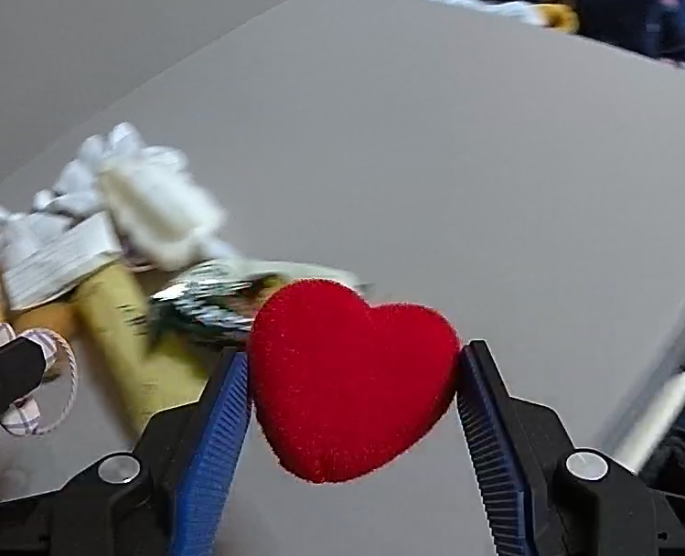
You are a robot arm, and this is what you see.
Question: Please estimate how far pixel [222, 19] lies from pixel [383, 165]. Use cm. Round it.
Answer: 31cm

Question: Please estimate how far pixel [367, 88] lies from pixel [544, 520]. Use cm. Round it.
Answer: 37cm

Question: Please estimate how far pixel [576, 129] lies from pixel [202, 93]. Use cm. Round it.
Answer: 31cm

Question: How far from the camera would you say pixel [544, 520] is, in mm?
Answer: 71mm

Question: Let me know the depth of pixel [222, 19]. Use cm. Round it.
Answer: 53cm

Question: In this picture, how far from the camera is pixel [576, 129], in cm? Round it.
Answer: 31cm

